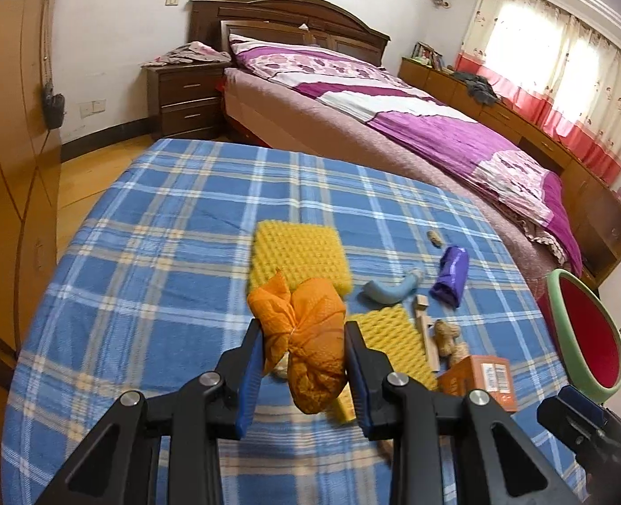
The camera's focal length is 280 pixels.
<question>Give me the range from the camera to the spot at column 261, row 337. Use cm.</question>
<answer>Somewhere near 10.6 cm.</answer>
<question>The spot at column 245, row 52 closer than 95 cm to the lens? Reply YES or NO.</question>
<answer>NO.</answer>
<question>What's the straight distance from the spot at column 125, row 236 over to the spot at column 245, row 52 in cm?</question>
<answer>Straight line: 167.3 cm.</answer>
